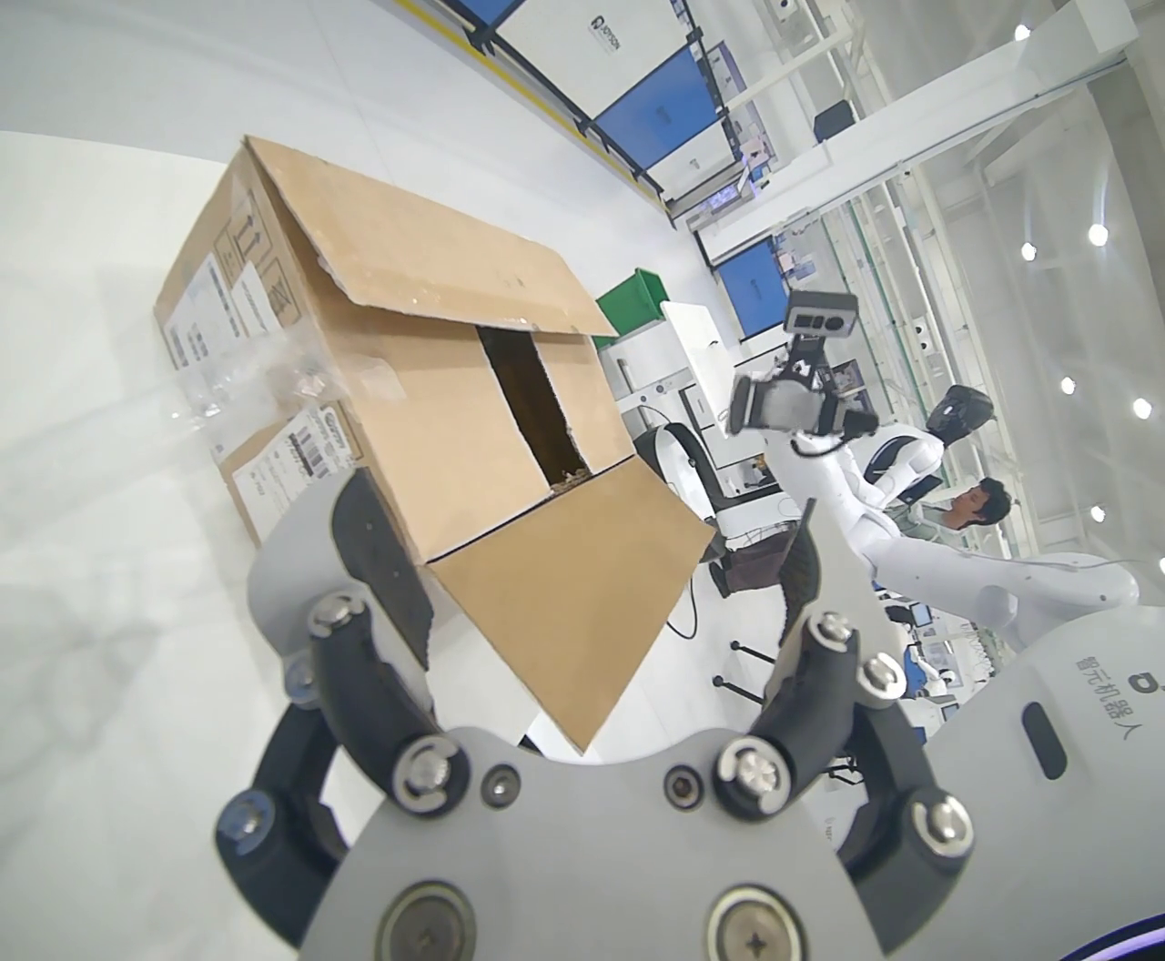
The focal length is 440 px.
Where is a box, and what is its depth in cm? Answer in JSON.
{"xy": [341, 318], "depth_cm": 21.9}
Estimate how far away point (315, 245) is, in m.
0.205
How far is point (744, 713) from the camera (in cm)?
249.9
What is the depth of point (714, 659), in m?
2.461
